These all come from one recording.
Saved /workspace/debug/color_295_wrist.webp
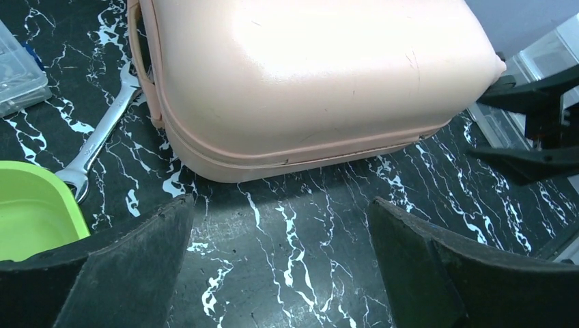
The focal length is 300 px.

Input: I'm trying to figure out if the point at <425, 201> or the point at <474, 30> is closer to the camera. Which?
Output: The point at <474, 30>.
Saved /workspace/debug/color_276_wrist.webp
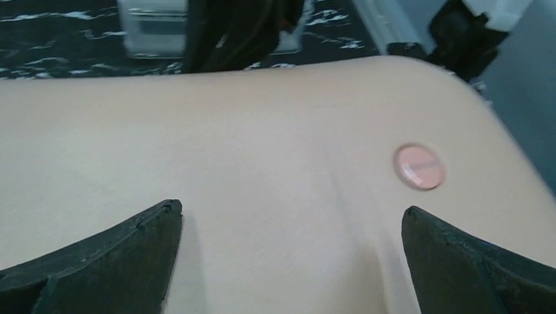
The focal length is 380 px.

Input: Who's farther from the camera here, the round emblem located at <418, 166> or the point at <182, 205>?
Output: The round emblem located at <418, 166>.
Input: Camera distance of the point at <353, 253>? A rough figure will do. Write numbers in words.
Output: One hundred fifty-nine millimetres.
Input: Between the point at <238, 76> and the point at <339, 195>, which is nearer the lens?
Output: The point at <339, 195>.
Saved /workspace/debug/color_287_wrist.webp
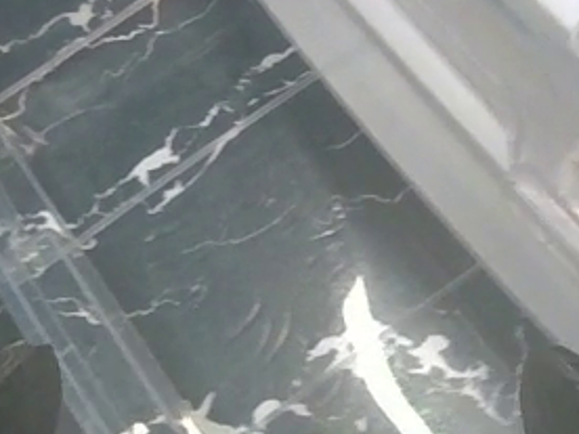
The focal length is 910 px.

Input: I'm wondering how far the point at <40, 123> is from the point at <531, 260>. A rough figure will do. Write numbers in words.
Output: One hundred seventy millimetres.
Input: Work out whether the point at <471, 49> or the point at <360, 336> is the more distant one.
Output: The point at <360, 336>.
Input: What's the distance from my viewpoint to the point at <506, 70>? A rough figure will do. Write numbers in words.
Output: Two hundred fifteen millimetres.
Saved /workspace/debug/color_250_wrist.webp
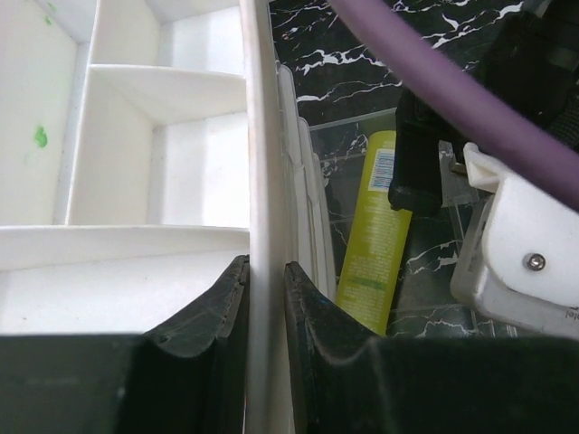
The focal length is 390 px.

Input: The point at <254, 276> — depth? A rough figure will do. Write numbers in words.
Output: One hundred thirty millimetres.
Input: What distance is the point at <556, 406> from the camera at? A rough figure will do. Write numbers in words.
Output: Thirty millimetres.
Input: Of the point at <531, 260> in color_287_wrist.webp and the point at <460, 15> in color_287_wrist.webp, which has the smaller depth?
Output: The point at <460, 15> in color_287_wrist.webp.
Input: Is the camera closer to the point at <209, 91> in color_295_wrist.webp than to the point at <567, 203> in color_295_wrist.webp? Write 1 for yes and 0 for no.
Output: 1
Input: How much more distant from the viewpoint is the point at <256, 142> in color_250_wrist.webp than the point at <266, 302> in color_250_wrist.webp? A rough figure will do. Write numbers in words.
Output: Twenty-one millimetres.
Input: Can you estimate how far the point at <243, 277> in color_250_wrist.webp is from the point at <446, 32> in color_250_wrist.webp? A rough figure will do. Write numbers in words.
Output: Three hundred sixty-four millimetres.
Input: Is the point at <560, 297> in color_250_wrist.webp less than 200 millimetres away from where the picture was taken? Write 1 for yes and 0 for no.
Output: 1
